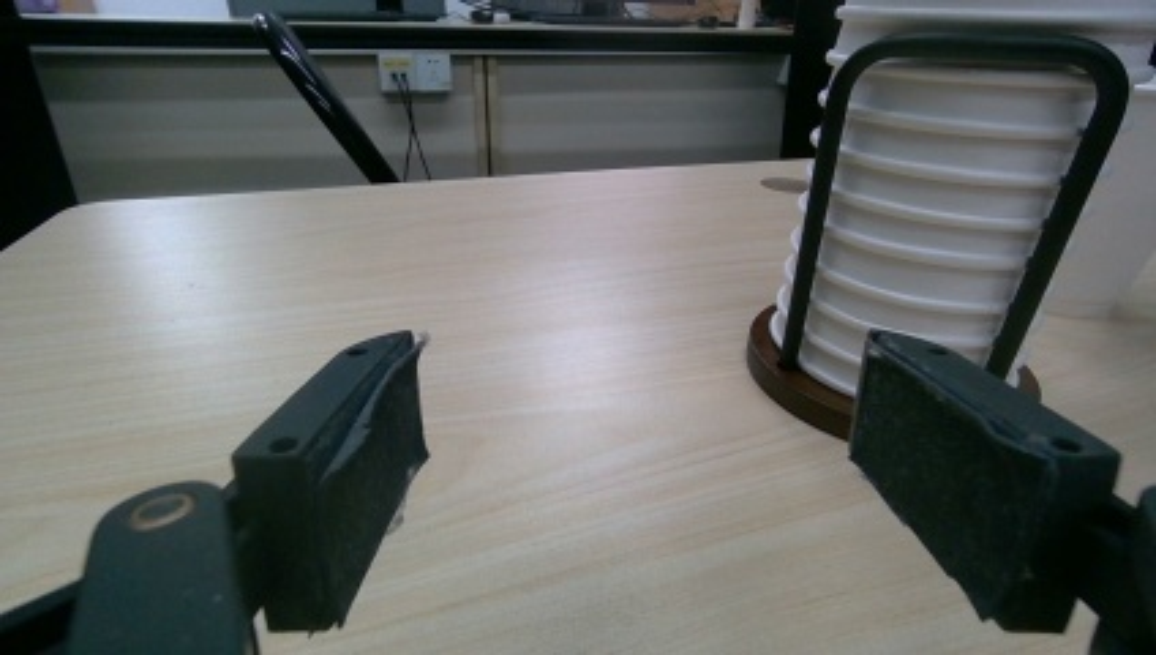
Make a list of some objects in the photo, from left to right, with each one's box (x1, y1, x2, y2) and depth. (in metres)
- black metal pole: [0, 0, 76, 248], 0.967 m
- white power socket: [376, 52, 453, 93], 1.453 m
- black metal cup holder: [747, 30, 1131, 437], 0.227 m
- black metal pole: [780, 0, 842, 158], 1.356 m
- white paper cup stack: [799, 0, 1156, 396], 0.168 m

